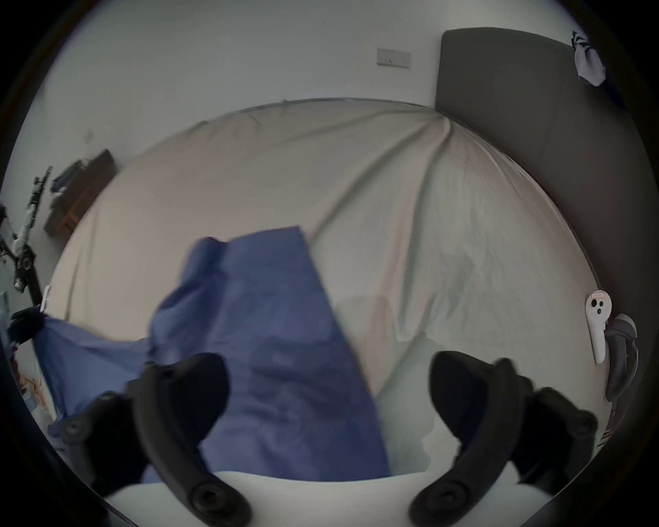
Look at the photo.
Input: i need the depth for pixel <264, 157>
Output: 313 millimetres, roughly.
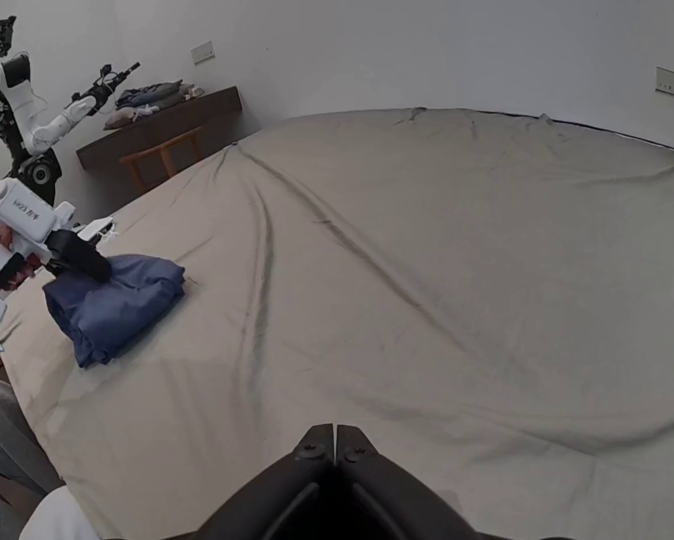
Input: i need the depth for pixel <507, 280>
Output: 342 millimetres, roughly.
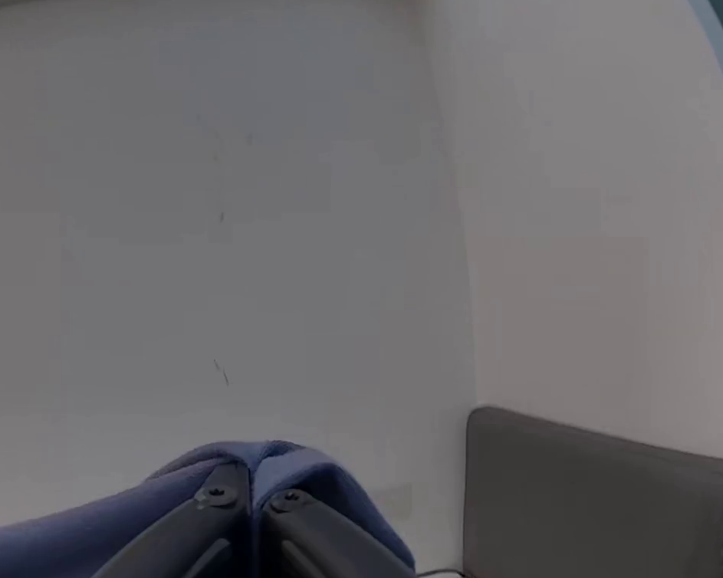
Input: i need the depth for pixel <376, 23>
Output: 1220 millimetres, roughly.
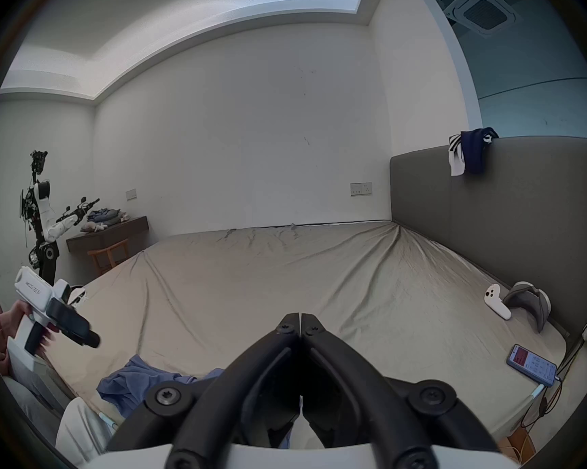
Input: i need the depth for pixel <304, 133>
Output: 1325 millimetres, roughly.
